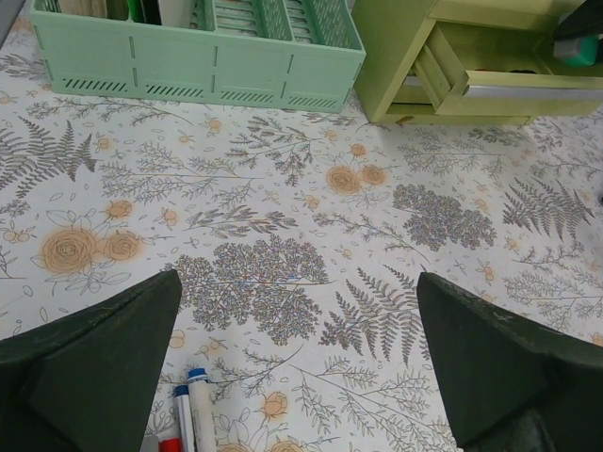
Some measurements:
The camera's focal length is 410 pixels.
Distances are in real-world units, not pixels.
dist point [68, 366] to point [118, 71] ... 41 centimetres.
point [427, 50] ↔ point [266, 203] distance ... 24 centimetres.
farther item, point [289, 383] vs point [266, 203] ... Point [266, 203].
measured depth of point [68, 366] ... 8 centimetres.
